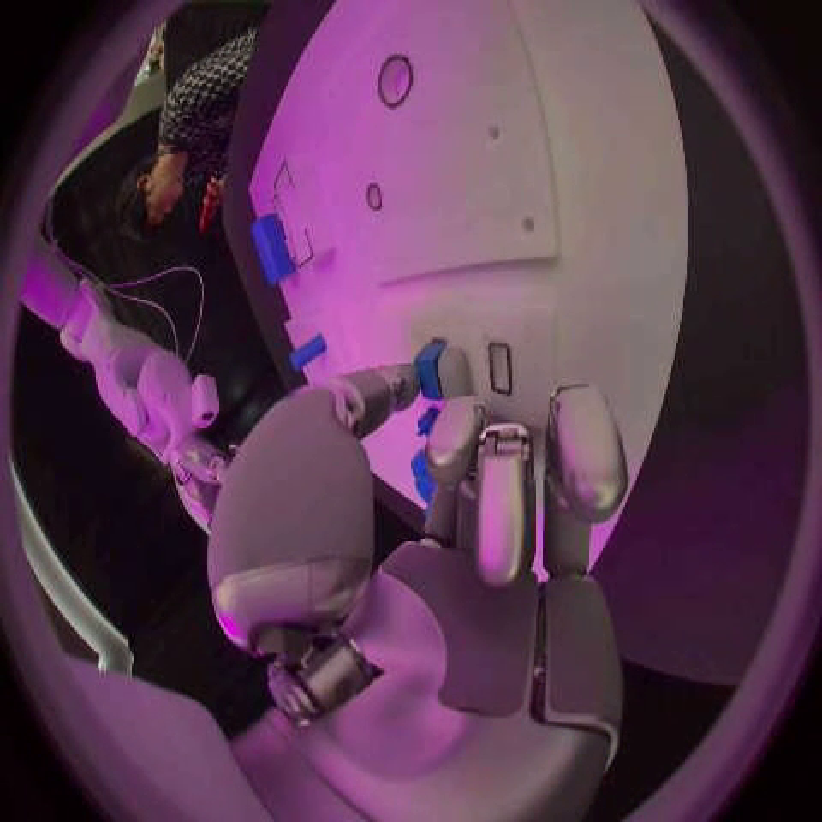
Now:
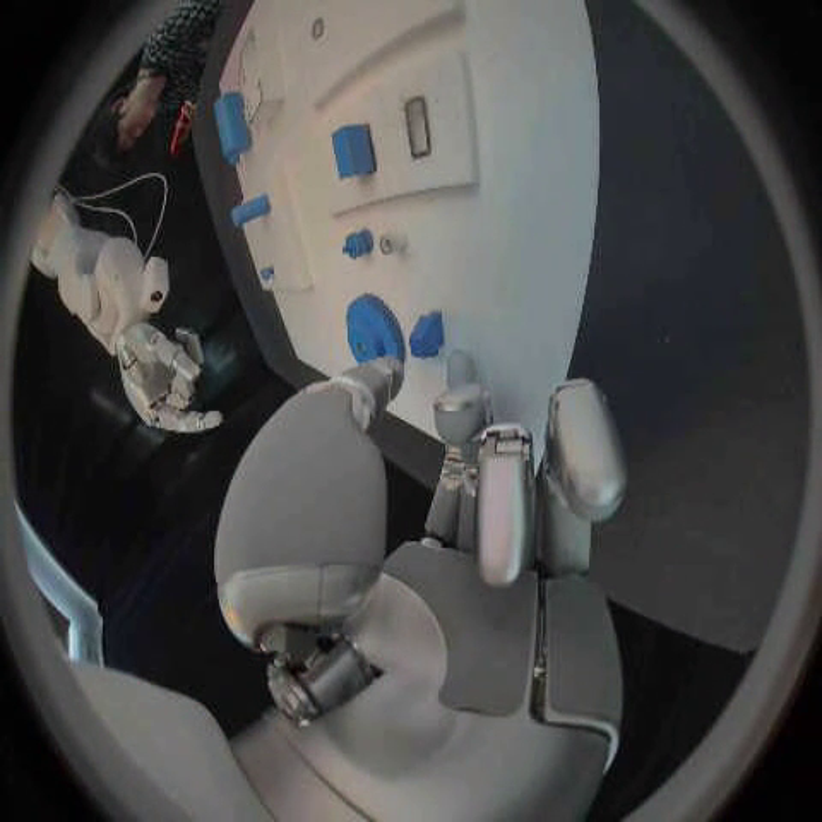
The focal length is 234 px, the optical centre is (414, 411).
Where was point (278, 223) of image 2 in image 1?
[335, 362]
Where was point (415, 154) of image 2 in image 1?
[496, 386]
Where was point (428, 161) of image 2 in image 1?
[509, 396]
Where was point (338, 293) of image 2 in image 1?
[400, 436]
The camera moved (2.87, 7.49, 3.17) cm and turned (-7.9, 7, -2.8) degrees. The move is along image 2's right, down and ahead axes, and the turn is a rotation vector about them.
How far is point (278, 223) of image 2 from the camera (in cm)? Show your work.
Match in image 1: (335, 362)
Lens distortion: too large to triangulate
Depth by eye ≈ 18.5 cm
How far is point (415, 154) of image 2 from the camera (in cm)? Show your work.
Match in image 1: (496, 386)
Lens distortion: too large to triangulate
Depth by eye ≈ 8.8 cm
